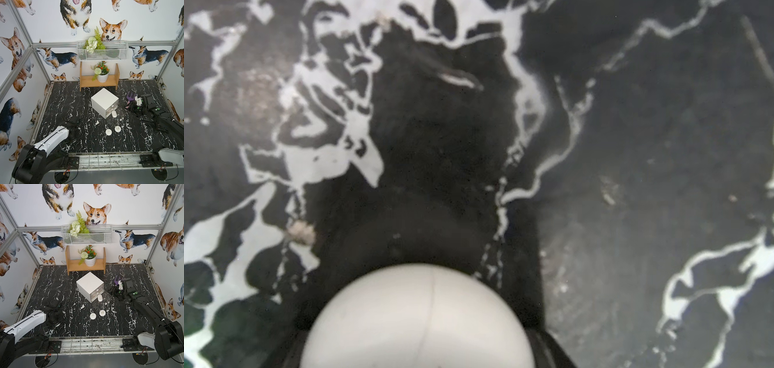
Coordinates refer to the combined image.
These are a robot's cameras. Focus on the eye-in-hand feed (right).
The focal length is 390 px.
[request] I need the actual distance from the surface at (378, 211) to the surface at (704, 11), not the on-screen one.
[reply] Somewhere around 0.066 meters.
[request] Could you estimate how far the surface at (189, 188) is from the camera?
[reply] Estimated at 0.071 meters.
[request] What is the depth value of the surface at (528, 99)?
[reply] Approximately 0.071 meters.
[request] what depth is the surface at (240, 334) at
[reply] It's roughly 0.089 meters from the lens.
[request] Can you tell how far the surface at (704, 11) is from the camera?
[reply] The depth is 0.067 meters.
[request] Where along the depth axis is the surface at (229, 164), counting from the camera?
[reply] Approximately 0.070 meters.
